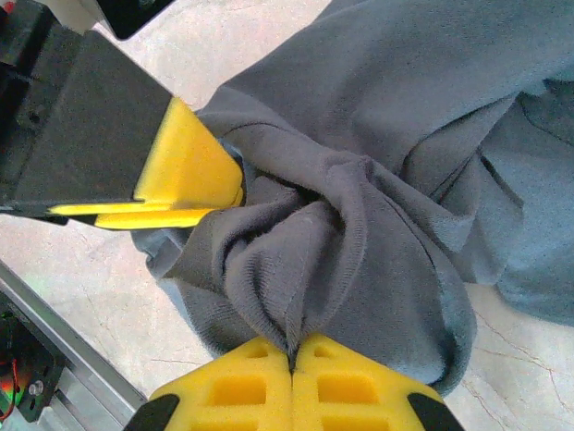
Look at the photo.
<question>Depth estimate for the surface at 218,195, please. Roughly is fine. Reply in plain English.</question>
<answer>I'd estimate 128 mm.</answer>
<question>In this picture, how far from the camera is the surface at 295,268? Roughly is fine. Reply in plain English.</question>
<answer>Somewhere near 88 mm.</answer>
<question>What is the depth value of the surface at 550,138? Roughly is fine. Reply in plain English.</question>
<answer>Somewhere near 157 mm.</answer>
<question>Find the distance between the surface at 528,106 and the camera. Roughly is fine. Reply in plain English.</question>
<answer>It's 162 mm away.</answer>
<question>From where this photo was taken, how far away is the surface at 349,215? Roughly is fine. Reply in plain English.</question>
<answer>About 100 mm from the camera.</answer>
<question>how far between the surface at 528,106 and the surface at 349,215
Roughly is fine. Reply in plain English.</question>
<answer>Somewhere around 120 mm.</answer>
<question>I want to know how far the surface at 241,118 is from the camera. Roughly is fine. Reply in plain English.</question>
<answer>It's roughly 163 mm from the lens.</answer>
<question>Can you tell how far the surface at 543,326 is from the camera? Roughly is fine. Reply in plain English.</question>
<answer>Its depth is about 182 mm.</answer>
